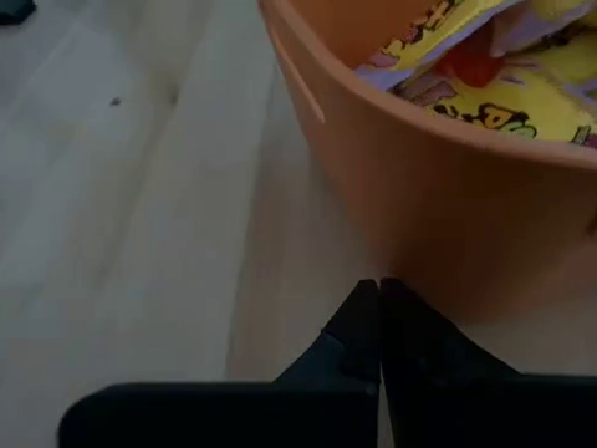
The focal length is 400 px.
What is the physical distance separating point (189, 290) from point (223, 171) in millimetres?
55

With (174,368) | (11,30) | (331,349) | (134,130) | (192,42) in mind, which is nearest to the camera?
(331,349)

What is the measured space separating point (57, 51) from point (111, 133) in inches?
4.09

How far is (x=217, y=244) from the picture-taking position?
0.147 m

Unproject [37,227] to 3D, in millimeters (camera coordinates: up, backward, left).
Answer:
(-1, -165, 102)

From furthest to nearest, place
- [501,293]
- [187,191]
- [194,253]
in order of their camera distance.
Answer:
[187,191] → [194,253] → [501,293]

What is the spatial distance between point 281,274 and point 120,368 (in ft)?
0.182

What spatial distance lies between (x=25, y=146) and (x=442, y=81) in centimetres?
19.1

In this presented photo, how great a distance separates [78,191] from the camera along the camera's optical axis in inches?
6.89

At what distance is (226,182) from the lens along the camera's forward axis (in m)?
0.166

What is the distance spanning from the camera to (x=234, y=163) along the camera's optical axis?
17.2 cm

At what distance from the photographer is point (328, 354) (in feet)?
0.213

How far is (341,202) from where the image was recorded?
150mm

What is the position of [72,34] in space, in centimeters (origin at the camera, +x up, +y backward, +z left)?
(12.1, -26.8, 14.3)

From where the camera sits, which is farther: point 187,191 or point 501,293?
point 187,191

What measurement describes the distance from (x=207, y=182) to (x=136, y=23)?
0.164 m

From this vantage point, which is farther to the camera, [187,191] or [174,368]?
[187,191]

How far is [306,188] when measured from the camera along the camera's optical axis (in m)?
0.157

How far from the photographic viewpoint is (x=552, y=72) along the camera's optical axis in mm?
109

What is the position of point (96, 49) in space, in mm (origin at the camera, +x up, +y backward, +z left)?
(105, -252, 121)

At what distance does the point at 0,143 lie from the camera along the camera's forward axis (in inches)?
8.02

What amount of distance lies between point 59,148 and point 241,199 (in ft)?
0.327
